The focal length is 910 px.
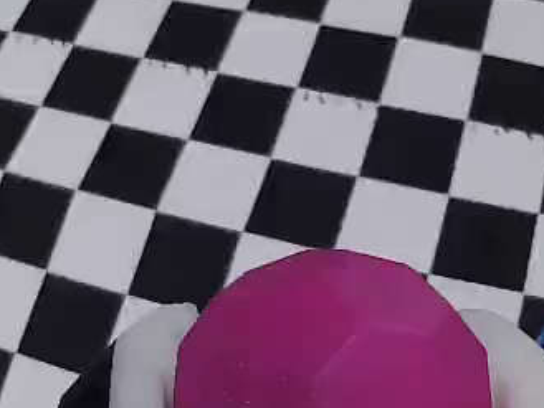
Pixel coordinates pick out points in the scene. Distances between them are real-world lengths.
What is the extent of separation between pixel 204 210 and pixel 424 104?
2.21 inches

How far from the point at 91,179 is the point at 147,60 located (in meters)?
0.035

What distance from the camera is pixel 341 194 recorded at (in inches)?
7.78

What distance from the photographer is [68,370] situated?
0.184m

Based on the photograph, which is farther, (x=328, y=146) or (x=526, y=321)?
(x=328, y=146)

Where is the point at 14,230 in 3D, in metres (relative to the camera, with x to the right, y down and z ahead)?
(-0.060, 0.006, 0.201)

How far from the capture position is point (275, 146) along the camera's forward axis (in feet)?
0.673

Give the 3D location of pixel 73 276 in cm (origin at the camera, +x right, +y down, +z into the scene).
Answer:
(-4.4, 1.6, 19.4)

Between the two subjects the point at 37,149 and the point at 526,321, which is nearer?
the point at 526,321

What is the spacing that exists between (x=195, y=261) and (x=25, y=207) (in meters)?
0.044

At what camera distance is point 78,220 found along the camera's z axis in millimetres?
200

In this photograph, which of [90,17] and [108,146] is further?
[90,17]

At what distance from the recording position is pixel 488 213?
7.55 inches

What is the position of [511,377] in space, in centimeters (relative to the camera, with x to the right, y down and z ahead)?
(2.5, 1.9, 9.4)

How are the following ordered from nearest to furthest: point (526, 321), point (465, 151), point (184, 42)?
point (526, 321) < point (465, 151) < point (184, 42)

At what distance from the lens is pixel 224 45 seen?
221mm

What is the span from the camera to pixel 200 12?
227 millimetres

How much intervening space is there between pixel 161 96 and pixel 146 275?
4.6 centimetres

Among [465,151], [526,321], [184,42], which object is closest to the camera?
[526,321]

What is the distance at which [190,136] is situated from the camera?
0.208 meters

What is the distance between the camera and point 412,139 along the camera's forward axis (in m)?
0.203

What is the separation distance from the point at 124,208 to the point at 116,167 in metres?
0.011
